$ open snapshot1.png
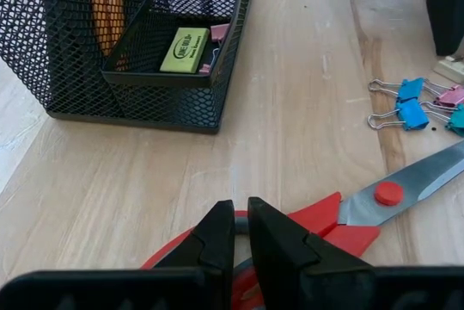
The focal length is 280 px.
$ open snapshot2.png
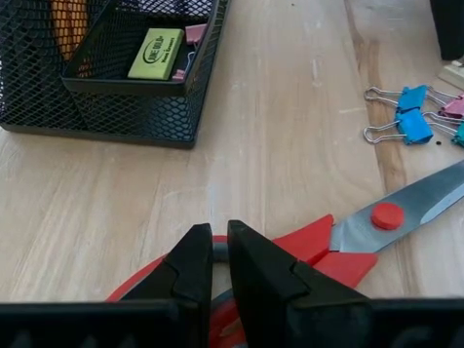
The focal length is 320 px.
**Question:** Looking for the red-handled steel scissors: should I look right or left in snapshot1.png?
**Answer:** Right

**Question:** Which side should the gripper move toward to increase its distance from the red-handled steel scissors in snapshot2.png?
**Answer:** Left

